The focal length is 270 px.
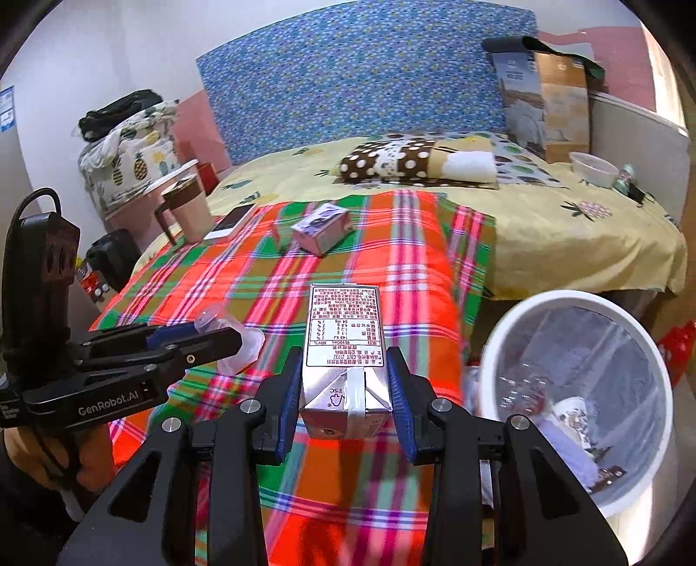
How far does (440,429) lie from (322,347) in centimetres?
6.0

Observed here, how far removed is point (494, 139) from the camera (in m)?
1.001

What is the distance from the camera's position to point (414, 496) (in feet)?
0.430

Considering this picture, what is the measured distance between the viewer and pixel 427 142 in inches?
27.85

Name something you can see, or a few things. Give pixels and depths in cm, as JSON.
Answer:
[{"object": "white trash bin", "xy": [491, 343], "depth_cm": 20.6}, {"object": "milk carton", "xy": [343, 348], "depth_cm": 11.2}]

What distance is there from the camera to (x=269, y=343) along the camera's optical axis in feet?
0.855

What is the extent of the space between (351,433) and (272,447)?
0.182ft

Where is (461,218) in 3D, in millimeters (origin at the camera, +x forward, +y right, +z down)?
(478, 239, -141)

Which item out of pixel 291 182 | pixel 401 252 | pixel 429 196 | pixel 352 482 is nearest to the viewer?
pixel 352 482

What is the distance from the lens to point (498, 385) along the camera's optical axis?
0.195 m

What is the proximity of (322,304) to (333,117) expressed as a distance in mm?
1416

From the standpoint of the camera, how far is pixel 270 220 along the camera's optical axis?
1.558 feet

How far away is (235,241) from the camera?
17.75 inches

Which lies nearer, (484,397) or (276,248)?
(484,397)

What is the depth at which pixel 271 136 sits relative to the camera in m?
1.320

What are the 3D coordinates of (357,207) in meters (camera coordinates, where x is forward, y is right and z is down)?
(0.428, 0.028, -0.137)

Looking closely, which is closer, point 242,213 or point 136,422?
point 136,422

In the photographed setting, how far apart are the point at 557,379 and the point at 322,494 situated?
0.314 m
